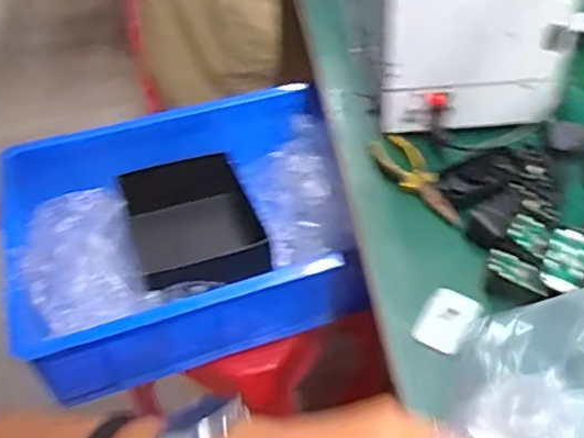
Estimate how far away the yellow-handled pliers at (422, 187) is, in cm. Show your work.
Opposite edges: (372, 141), (463, 229)
Actual size parallel to the image plane ≈ 14.7 cm
Apparent size = √((463 − 372)² + (229 − 141)²) = 127 px
Focal length ≈ 640 px
Depth = focal length × actual size ÷ apparent size = 640 × 14.7 ÷ 127 = 74.1 cm
